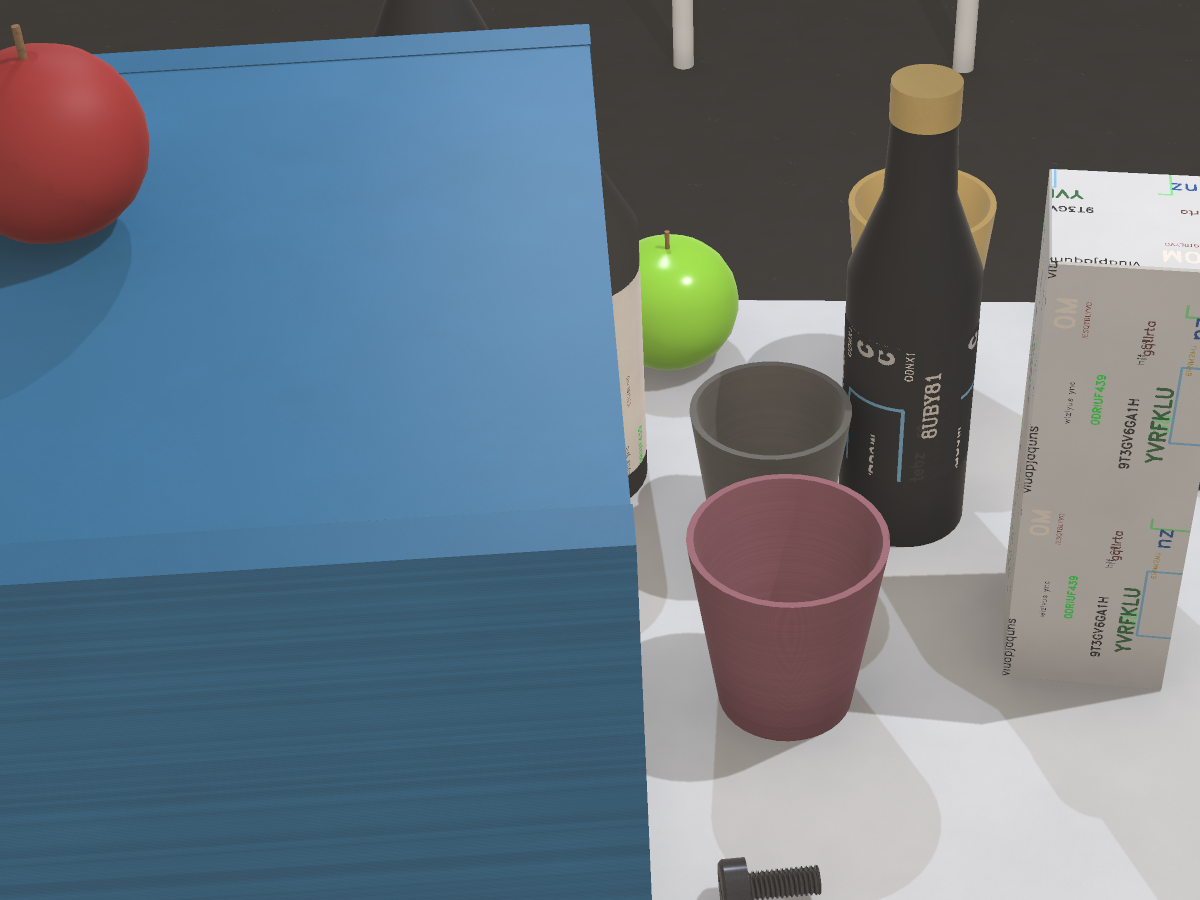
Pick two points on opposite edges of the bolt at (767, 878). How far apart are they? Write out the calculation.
True size ≈ 4.1 cm
Endpoints: (718, 878), (820, 878)
Size in the image = 820 − 718 = 102 px
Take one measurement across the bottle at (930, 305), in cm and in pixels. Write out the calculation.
True size ≈ 5.8 cm
Endpoints: (846, 302), (979, 308)
Size in the image = √((979 − 846)² + (308 − 302)²) = 133 px
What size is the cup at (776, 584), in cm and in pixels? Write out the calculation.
True size ≈ 11.2 cm
Endpoints: (741, 728), (804, 475)
Size in the image = √((804 − 741)² + (728 − 475)²) = 261 px
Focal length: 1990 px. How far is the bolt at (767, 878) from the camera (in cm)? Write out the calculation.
Distance = focal length × true size ÷ size in the image = 1990 × 4.1 ÷ 102 = 80.0 cm
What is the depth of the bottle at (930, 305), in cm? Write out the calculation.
Distance = focal length × true size ÷ size in the image = 1990 × 5.8 ÷ 133 = 86.8 cm
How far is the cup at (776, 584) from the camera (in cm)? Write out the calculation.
Distance = focal length × true size ÷ size in the image = 1990 × 11.2 ÷ 261 = 85.4 cm
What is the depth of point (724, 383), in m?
0.925
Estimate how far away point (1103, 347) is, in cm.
76.1
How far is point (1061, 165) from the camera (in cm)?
249.2
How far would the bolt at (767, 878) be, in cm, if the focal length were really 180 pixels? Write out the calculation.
Distance = focal length × true size ÷ size in the image = 180 × 4.1 ÷ 102 = 7.2 cm
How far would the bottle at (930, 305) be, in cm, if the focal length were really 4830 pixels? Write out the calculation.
Distance = focal length × true size ÷ size in the image = 4830 × 5.8 ÷ 133 = 210.6 cm
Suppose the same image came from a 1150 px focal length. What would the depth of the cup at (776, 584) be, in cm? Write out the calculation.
Distance = focal length × true size ÷ size in the image = 1150 × 11.2 ÷ 261 = 49.3 cm
